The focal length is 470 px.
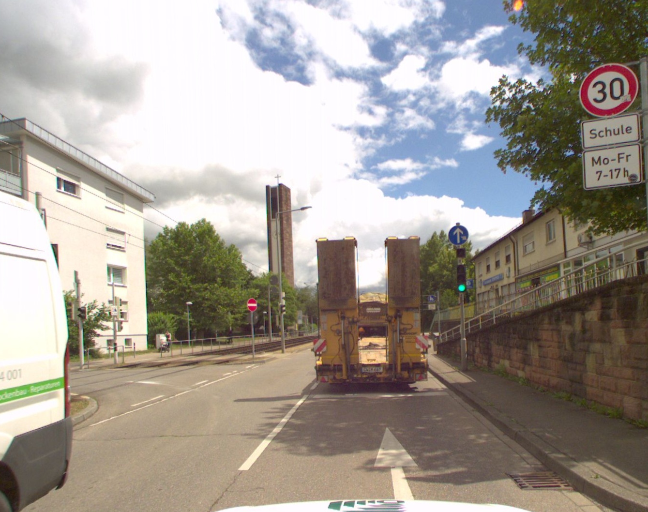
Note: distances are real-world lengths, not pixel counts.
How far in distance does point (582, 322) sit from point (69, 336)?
6.76 meters

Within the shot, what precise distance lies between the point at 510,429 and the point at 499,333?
577 cm

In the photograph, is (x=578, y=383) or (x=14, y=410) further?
(x=578, y=383)

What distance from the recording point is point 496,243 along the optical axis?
38.5 metres

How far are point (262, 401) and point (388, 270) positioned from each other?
151 inches

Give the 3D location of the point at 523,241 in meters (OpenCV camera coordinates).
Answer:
(14.37, -1.01, 32.94)

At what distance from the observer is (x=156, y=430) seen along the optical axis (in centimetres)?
704

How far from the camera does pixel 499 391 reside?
28.5ft

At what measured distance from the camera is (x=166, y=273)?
171ft

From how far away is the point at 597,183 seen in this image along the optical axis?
5306 mm

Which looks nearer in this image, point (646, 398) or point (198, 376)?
point (646, 398)

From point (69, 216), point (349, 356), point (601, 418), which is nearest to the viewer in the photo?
point (69, 216)

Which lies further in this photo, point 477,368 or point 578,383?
point 477,368

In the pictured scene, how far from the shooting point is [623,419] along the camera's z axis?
554 cm

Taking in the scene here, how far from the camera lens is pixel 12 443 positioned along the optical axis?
295 centimetres

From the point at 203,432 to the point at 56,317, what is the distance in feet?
12.6

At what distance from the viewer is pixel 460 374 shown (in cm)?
1205

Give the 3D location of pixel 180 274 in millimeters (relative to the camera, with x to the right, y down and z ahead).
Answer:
(-14152, 2048, 48510)

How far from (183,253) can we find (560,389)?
45.4 m

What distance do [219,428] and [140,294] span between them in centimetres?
3368

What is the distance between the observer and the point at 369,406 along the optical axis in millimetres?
8390

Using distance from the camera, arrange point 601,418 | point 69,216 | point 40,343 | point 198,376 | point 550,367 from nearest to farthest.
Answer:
1. point 40,343
2. point 69,216
3. point 601,418
4. point 550,367
5. point 198,376

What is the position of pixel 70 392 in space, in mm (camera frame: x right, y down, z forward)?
(-1905, 1033, 3622)
